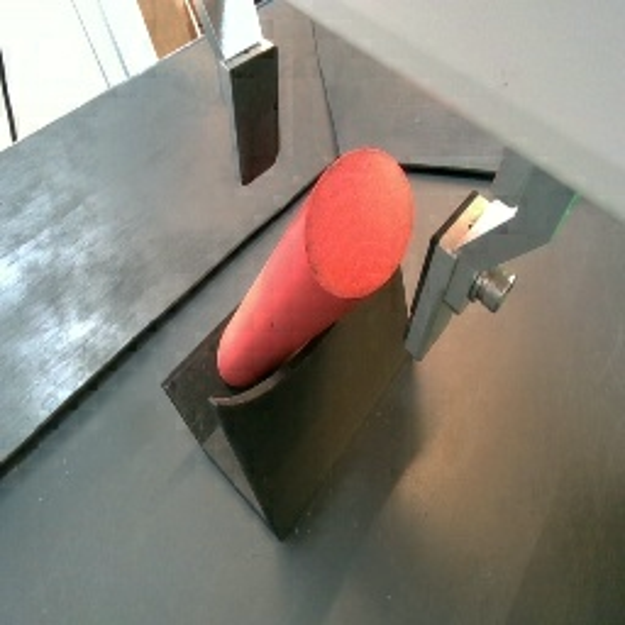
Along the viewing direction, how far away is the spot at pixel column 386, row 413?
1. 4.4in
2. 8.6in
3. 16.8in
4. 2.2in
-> 2
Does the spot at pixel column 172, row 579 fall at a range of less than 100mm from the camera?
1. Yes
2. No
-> 2
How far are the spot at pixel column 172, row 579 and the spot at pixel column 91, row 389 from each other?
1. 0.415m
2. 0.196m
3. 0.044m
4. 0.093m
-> 2
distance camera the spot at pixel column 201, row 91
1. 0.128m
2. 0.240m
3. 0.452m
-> 3
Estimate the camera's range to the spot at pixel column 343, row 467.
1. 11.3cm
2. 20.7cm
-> 2
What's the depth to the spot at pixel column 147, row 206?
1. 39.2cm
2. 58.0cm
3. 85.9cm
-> 1
